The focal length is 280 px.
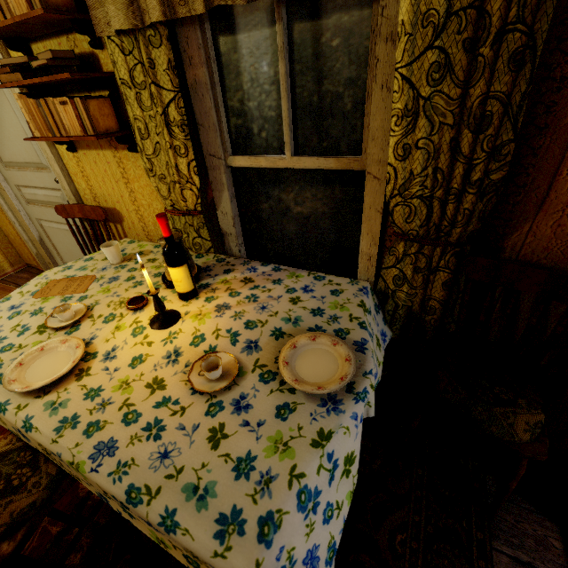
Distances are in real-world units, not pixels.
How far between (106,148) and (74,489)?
86.6 inches

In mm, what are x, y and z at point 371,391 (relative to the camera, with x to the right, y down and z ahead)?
(320, 395, 1039)

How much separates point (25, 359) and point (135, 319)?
45 cm

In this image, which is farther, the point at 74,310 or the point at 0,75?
the point at 0,75

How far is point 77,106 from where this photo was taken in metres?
1.64

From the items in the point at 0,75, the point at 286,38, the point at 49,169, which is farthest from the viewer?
the point at 49,169

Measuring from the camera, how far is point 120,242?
7.38 feet

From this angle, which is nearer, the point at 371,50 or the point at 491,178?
the point at 491,178

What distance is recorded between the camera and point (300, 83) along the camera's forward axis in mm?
1357

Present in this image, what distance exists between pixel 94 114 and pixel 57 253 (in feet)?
8.38

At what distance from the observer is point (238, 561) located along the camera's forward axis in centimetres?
68

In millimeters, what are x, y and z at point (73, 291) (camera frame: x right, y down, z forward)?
(-1274, 46, 1717)

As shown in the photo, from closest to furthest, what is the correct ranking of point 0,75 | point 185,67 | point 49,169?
point 185,67
point 0,75
point 49,169

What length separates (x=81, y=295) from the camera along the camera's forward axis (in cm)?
167

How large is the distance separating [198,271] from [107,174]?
4.07ft

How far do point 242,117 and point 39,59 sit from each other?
124 centimetres

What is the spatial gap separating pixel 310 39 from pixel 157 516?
183 centimetres

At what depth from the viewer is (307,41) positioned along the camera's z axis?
4.11ft

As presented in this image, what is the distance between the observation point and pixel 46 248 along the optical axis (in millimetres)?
3486

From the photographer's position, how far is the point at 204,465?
86 centimetres

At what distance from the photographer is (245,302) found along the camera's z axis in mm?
1497

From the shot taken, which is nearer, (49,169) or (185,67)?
(185,67)

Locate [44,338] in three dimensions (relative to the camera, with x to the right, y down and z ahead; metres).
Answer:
(-1.17, 0.27, 1.39)
